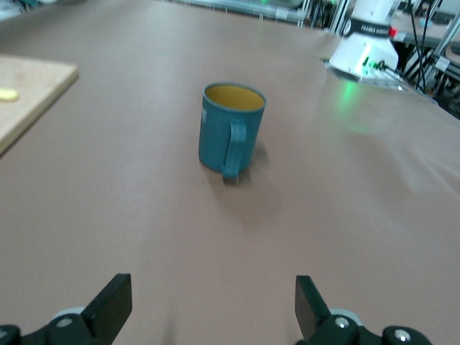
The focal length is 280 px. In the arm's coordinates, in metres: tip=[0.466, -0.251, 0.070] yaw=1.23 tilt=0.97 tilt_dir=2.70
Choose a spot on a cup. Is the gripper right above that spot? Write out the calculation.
Cup: at (238, 134)
Spot straight below the gripper: (205, 334)
Error right in the picture ≈ 0.021 m
Error up in the picture ≈ 0.188 m
Picture right, in the arm's axes = (cos(yaw), sin(yaw)) = (cos(1.23), sin(1.23)) = (0.334, 0.942)
Picture up, in the arm's axes = (-sin(yaw), cos(yaw)) = (-0.942, 0.334)
Move = error right × picture right + error up × picture up = 0.021 × (0.334, 0.942) + 0.188 × (-0.942, 0.334) = (-0.170, 0.083) m
Goal = tip + move = (0.466, -0.251) + (-0.170, 0.083) = (0.296, -0.168) m
Distance to move = √((-0.170)² + 0.083²) = 0.189 m
Lined up (within 0.02 m)? 0.189 ≥ 0.02, so no
